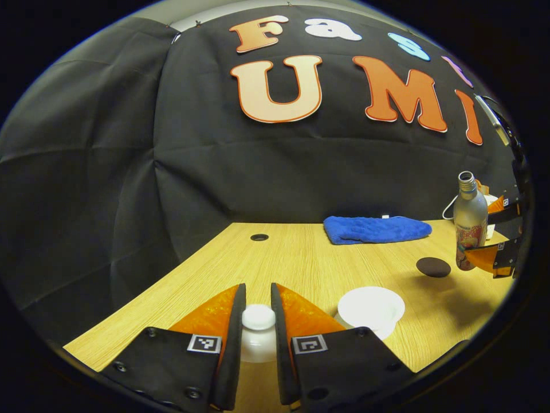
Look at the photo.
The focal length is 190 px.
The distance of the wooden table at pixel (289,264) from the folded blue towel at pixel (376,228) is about 31.0 centimetres.
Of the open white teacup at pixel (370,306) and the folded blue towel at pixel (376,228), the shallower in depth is the open white teacup.
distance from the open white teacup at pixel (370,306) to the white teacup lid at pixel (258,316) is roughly 16.0 centimetres
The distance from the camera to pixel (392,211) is 55.9 centimetres.
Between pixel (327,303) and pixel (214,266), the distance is 25.8 centimetres.
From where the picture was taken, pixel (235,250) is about 46.9 centimetres away.
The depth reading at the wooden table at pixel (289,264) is 39.4 centimetres.
